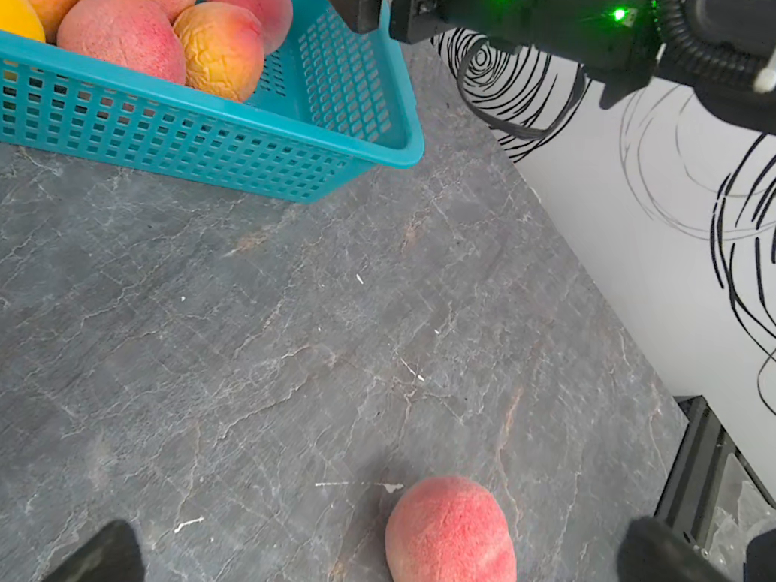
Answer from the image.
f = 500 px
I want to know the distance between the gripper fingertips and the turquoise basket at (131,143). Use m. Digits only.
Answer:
0.287
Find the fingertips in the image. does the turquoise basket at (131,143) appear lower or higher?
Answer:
higher
